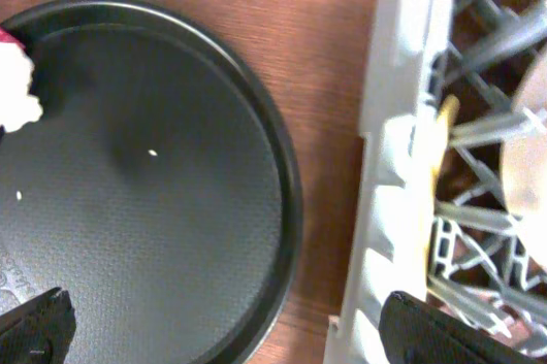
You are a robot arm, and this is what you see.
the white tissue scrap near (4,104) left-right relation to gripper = left
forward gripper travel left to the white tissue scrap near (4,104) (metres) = 0.21
